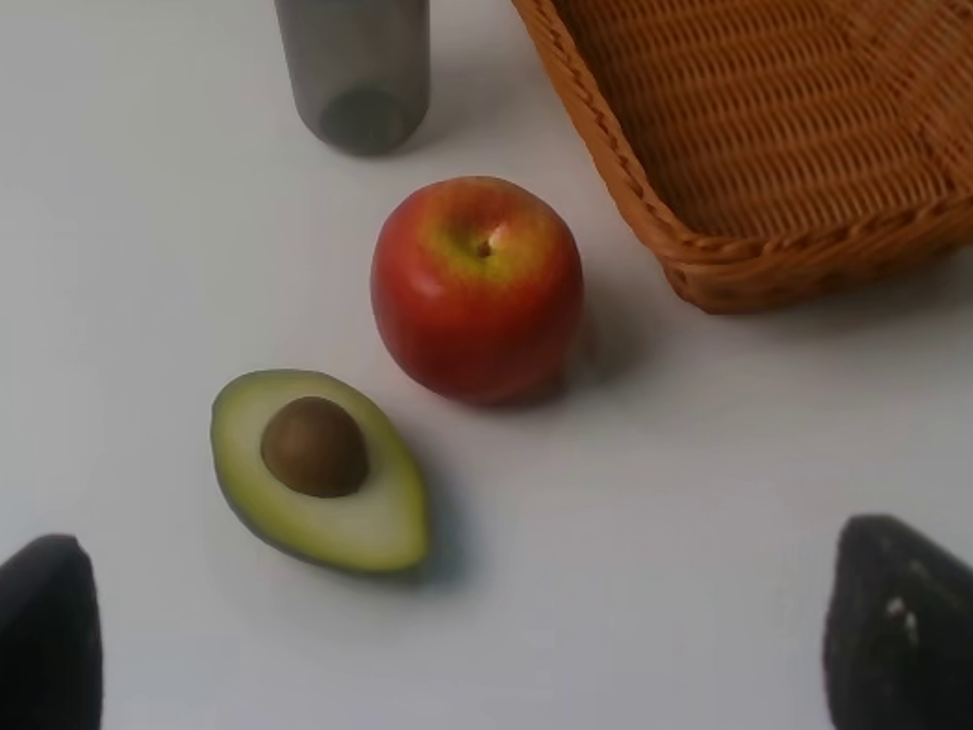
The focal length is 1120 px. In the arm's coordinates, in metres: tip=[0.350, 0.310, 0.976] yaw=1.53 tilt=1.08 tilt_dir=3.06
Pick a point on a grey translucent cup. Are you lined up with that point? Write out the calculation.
Grey translucent cup: at (349, 19)
Where the gripper would land, going straight down: below the picture
Offset right in the picture ~ -0.021 m
Offset up in the picture ~ 0.306 m
Picture right, in the arm's axes = (cos(yaw), sin(yaw)) = (cos(1.53), sin(1.53)) = (0.041, 0.999)
Picture up, in the arm's axes = (-sin(yaw), cos(yaw)) = (-0.999, 0.041)
Move = offset right * picture right + offset up * picture up = -0.021 * (0.041, 0.999) + 0.306 * (-0.999, 0.041) = (-0.307, -0.008) m
Goal = tip + move = (0.350, 0.310) + (-0.307, -0.008) = (0.043, 0.302) m
Distance to move = sqrt((-0.307)**2 + (-0.008)**2) = 0.307 m
Lined up (within 0.02 m)? 0.307 >= 0.02, so no
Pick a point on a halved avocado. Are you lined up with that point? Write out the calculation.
Halved avocado: at (319, 467)
Where the gripper would land, going straight down: below the picture
Offset right in the picture ~ -0.022 m
Offset up in the picture ~ 0.128 m
Picture right, in the arm's axes = (cos(yaw), sin(yaw)) = (cos(1.53), sin(1.53)) = (0.041, 0.999)
Picture up, in the arm's axes = (-sin(yaw), cos(yaw)) = (-0.999, 0.041)
Move = offset right * picture right + offset up * picture up = -0.022 * (0.041, 0.999) + 0.128 * (-0.999, 0.041) = (-0.129, -0.017) m
Goal = tip + move = (0.350, 0.310) + (-0.129, -0.017) = (0.221, 0.293) m
Distance to move = sqrt((-0.129)**2 + (-0.017)**2) = 0.130 m
Lined up (within 0.02 m)? 0.130 >= 0.02, so no
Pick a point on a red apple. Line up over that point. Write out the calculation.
Red apple: at (477, 288)
Where the gripper would land, going straight down: below the picture
Offset right in the picture ~ 0.028 m
Offset up in the picture ~ 0.182 m
Picture right, in the arm's axes = (cos(yaw), sin(yaw)) = (cos(1.53), sin(1.53)) = (0.041, 0.999)
Picture up, in the arm's axes = (-sin(yaw), cos(yaw)) = (-0.999, 0.041)
Move = offset right * picture right + offset up * picture up = 0.028 * (0.041, 0.999) + 0.182 * (-0.999, 0.041) = (-0.181, 0.035) m
Goal = tip + move = (0.350, 0.310) + (-0.181, 0.035) = (0.169, 0.345) m
Distance to move = sqrt((-0.181)**2 + 0.035**2) = 0.184 m
Lined up already (within 0.02 m)? 0.184 >= 0.02, so no
